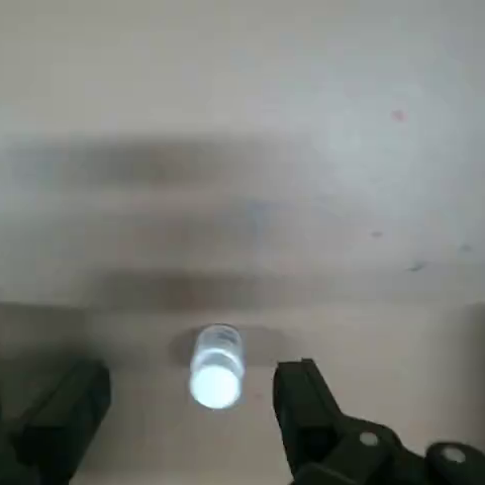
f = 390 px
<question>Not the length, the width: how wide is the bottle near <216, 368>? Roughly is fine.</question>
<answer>3 centimeters</answer>
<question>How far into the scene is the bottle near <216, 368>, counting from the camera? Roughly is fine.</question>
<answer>24 centimeters</answer>
